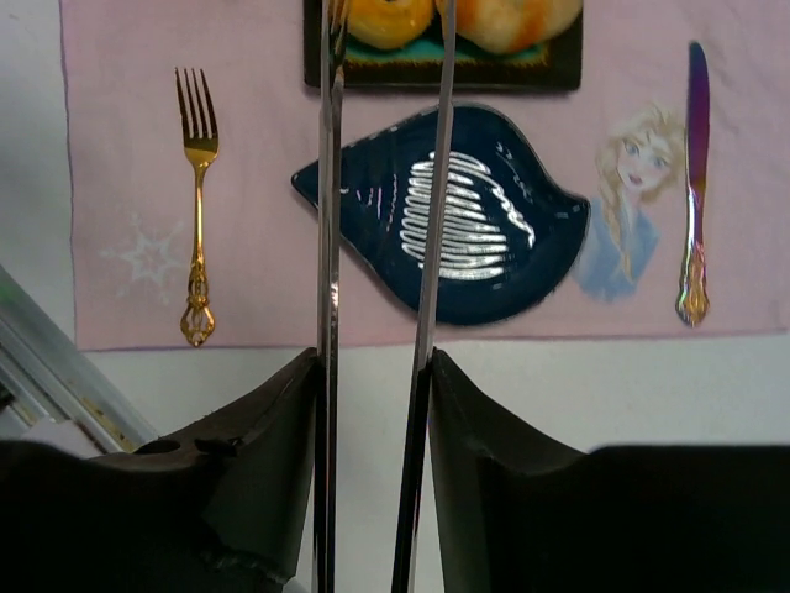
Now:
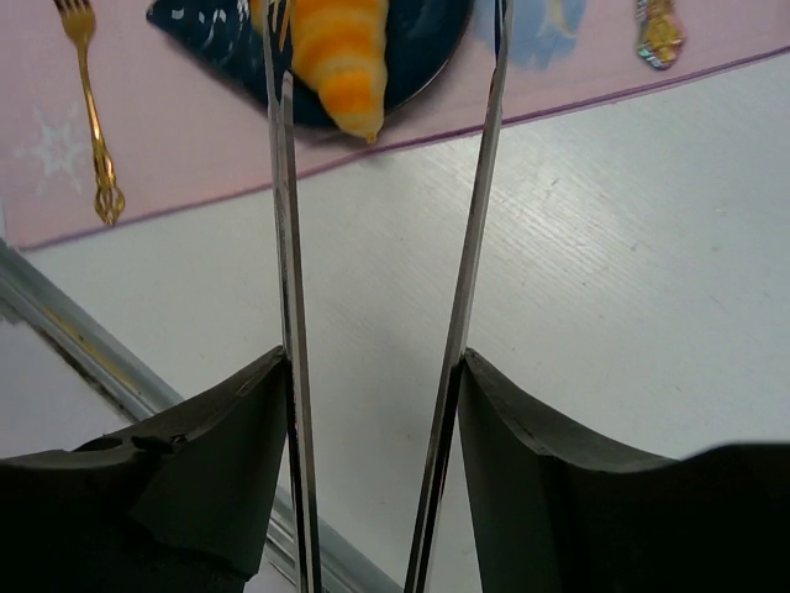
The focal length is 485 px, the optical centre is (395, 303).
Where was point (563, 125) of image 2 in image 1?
[613, 348]
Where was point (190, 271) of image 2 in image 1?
hidden
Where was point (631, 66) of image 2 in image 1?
[669, 316]
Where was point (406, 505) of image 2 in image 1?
out of view
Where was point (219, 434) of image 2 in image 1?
on the gripper
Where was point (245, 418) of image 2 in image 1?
on the gripper
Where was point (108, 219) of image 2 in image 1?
[193, 340]
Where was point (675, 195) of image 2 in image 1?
[680, 417]
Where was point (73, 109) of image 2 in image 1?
[177, 227]
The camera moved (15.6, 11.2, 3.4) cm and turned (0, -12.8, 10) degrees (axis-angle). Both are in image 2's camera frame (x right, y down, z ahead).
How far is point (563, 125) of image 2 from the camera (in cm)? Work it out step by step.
Match in image 1: (613, 348)
Lens distortion: small
Without the rotation = (613, 348) rotated by (0, 12.8, -10) degrees = (766, 300)
Shift in x = 766 - 563 = 203 px
Pixels from centre = 766 - 395 = 371 px
Depth = (focal length * move right - pixels from centre * move ahead) / shift = (485 * 15.6 - 371 * 3.4) / 203 = (7566 - 1261.4) / 203 = 6304.6 / 203 = 31.1 cm
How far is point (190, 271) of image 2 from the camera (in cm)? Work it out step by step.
Match in image 1: hidden, so can't triangulate
Depth: about 36.0 cm
